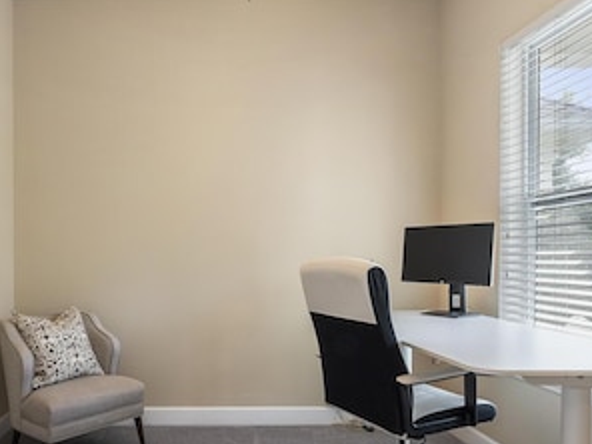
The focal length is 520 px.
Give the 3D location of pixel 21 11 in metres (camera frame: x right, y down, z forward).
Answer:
(-1.81, -1.37, 3.20)

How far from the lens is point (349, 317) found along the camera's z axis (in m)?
2.04

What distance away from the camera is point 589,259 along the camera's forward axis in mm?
2496

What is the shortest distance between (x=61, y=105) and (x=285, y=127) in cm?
147

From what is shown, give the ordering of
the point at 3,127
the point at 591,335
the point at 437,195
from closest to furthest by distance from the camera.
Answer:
1. the point at 591,335
2. the point at 3,127
3. the point at 437,195

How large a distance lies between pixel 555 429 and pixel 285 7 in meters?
2.84

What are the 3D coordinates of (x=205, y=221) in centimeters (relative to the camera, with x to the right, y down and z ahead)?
(-63, 0, 335)

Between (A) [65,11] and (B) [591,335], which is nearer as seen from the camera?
(B) [591,335]

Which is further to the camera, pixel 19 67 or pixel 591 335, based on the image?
pixel 19 67

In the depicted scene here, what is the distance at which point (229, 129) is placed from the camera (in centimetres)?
342

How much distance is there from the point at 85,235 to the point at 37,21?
56.1 inches

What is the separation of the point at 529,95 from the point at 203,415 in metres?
2.61

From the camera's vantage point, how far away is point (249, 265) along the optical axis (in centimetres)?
340

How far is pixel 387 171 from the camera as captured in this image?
3.61 meters

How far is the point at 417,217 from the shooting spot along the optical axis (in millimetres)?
3622

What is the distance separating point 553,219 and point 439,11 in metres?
1.72

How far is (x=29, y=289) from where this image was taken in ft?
10.2

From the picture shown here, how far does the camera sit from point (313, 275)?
2152 mm

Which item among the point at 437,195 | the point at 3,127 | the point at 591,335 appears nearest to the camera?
the point at 591,335

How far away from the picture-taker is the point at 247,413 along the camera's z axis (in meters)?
3.31

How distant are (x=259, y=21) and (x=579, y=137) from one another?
1967 mm

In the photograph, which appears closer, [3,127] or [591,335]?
[591,335]

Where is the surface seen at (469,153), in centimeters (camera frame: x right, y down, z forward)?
(98, -39, 337)
